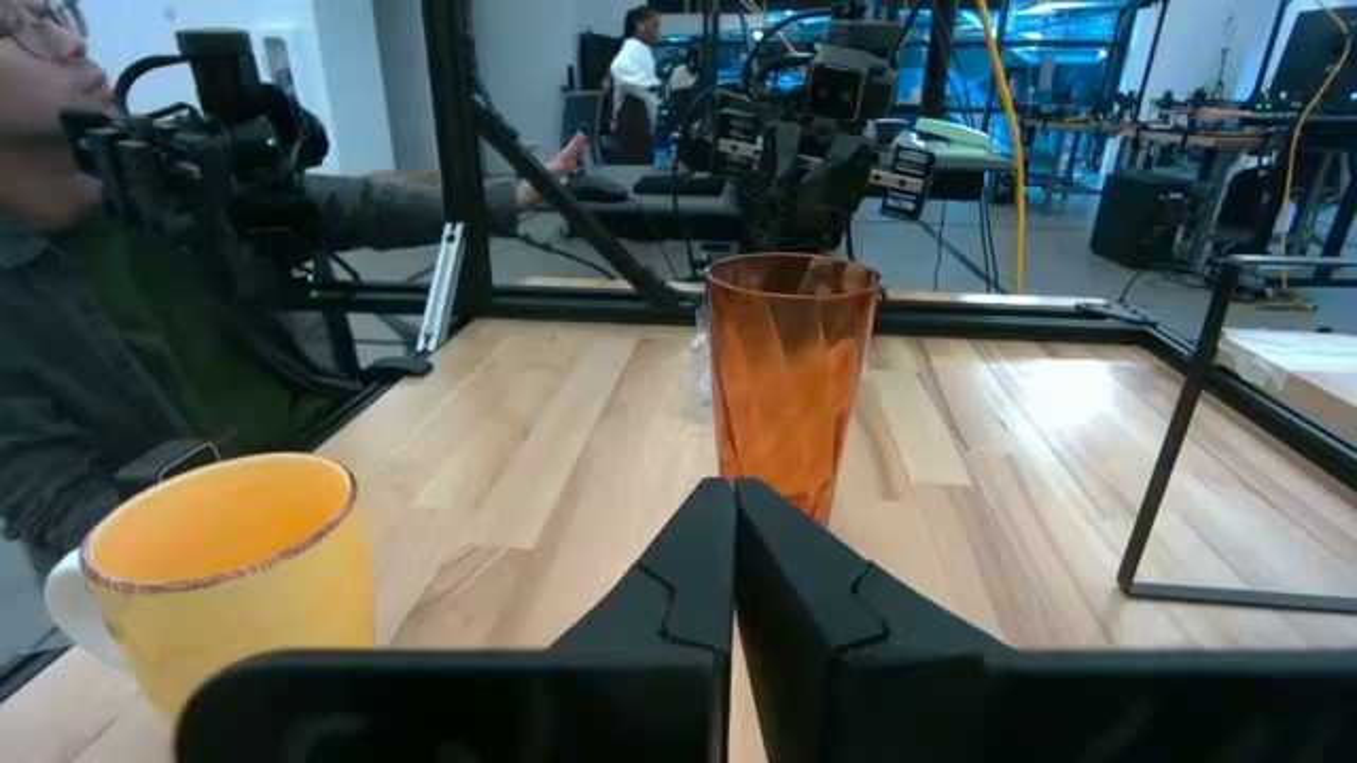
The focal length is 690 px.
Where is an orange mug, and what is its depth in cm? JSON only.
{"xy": [223, 596], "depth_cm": 21.2}
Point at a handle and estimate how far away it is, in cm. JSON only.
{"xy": [73, 607], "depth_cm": 24.9}
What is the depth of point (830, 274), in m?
0.361
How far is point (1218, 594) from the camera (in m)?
0.357
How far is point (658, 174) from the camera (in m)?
1.247
